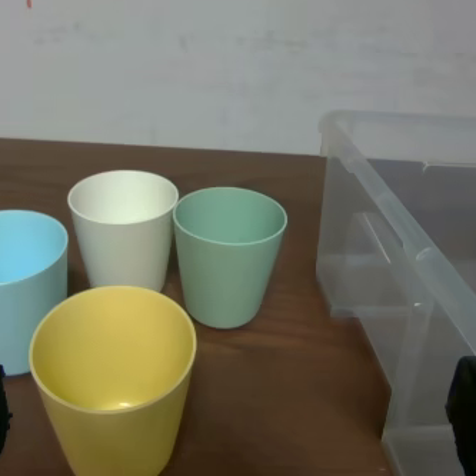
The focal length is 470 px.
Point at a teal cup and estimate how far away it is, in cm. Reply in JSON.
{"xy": [230, 219], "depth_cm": 35.3}
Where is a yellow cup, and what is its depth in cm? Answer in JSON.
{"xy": [112, 352], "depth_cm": 25.8}
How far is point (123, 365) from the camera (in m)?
0.26
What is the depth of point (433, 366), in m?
0.21
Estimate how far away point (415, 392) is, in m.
0.23
